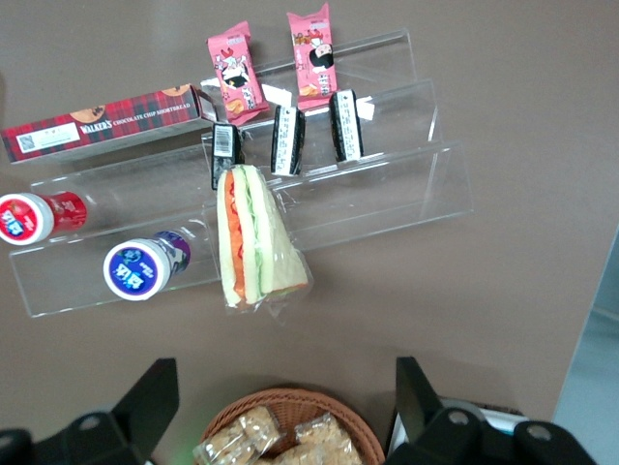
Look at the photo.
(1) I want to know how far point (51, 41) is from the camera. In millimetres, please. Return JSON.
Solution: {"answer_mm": 525}
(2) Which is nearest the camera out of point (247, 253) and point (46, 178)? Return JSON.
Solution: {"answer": "point (247, 253)"}
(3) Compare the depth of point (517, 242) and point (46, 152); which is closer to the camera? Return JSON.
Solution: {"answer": "point (46, 152)"}
